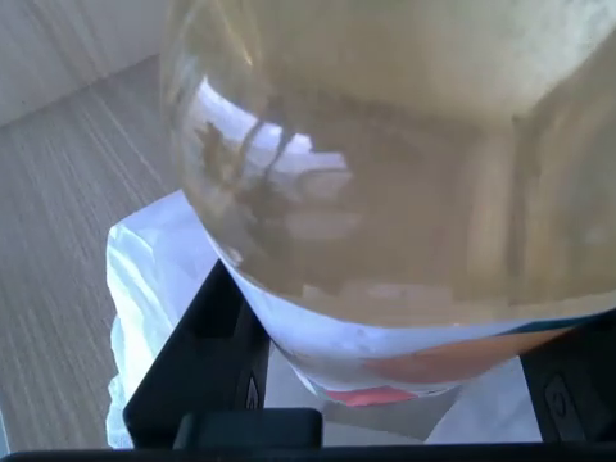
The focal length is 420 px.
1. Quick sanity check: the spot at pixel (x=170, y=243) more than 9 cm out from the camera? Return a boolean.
True
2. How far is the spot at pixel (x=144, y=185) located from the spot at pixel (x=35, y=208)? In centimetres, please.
Just about 8.3 cm.
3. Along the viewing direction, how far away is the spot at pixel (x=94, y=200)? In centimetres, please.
32.0 cm, roughly.
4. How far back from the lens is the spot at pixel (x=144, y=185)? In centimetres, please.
32.1 cm, roughly.
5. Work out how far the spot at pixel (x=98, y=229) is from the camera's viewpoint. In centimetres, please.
30.0 cm, roughly.
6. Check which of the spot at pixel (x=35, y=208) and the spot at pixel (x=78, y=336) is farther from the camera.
The spot at pixel (x=35, y=208) is further away.
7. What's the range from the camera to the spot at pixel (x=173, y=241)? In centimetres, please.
It's about 15.7 cm away.
